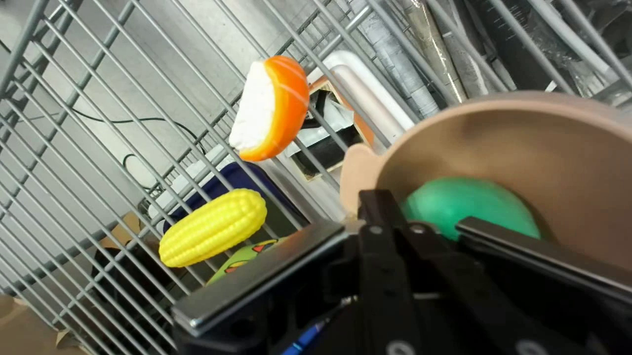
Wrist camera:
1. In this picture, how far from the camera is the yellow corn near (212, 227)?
About 21.4 centimeters
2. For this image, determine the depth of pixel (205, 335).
About 8.0 centimeters
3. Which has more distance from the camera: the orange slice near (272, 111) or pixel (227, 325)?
The orange slice near (272, 111)
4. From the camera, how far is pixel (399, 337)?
About 7.0 centimeters
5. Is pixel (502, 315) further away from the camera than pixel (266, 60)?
No
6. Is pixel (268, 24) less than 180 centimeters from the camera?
Yes
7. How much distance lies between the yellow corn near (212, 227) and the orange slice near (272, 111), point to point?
About 8.2 centimeters
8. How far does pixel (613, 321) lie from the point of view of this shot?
About 8.7 centimeters
